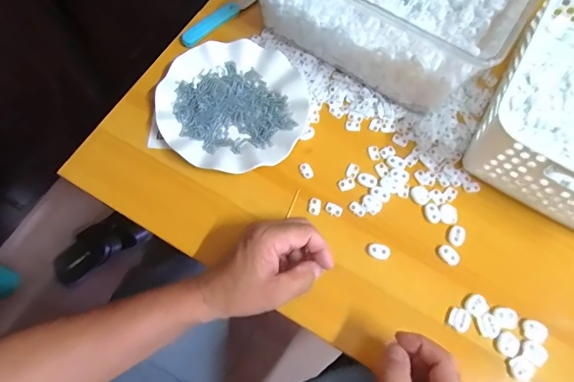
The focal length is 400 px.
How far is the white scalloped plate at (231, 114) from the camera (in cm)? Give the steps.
Opposite edges: (154, 106), (309, 106)
Physical size ≈ 19.5 cm
Size in pixels = 309 - 154 = 155 px
Distance = focal length * physical size / size in pixels = 400 * 19.5 / 155 = 50.3 cm
